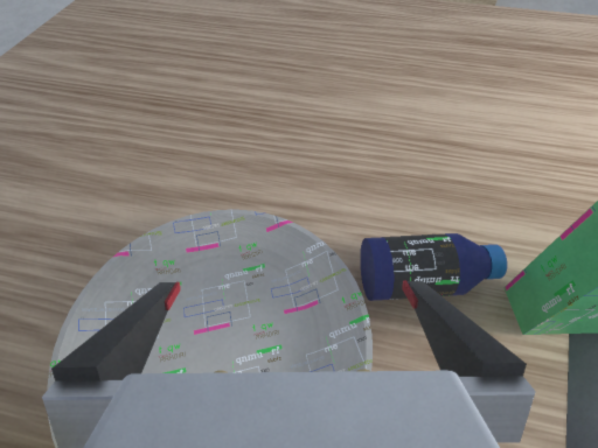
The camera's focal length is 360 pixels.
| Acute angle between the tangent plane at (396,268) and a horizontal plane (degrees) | 30 |
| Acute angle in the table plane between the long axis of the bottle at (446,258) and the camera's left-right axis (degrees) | 4 |
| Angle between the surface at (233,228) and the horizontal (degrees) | 31 |
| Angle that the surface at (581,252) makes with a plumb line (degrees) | 0 |
